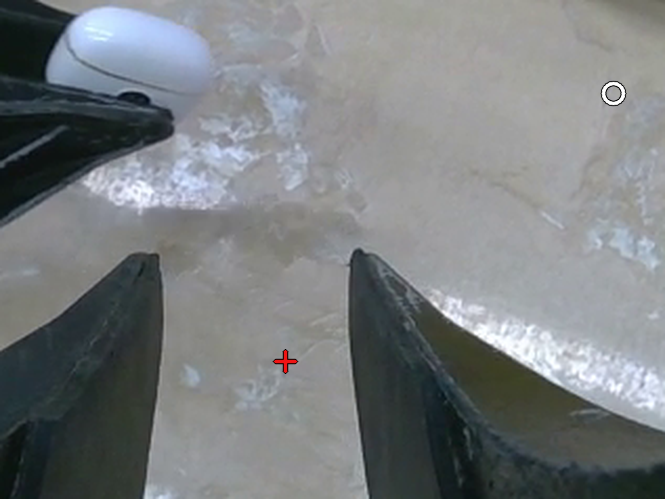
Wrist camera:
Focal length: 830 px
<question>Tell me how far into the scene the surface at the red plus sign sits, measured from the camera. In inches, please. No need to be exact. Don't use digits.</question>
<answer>Fourteen inches</answer>
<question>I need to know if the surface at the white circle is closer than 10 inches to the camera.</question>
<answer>No</answer>
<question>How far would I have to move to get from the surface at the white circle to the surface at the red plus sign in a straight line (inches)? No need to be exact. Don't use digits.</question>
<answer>Seven inches</answer>
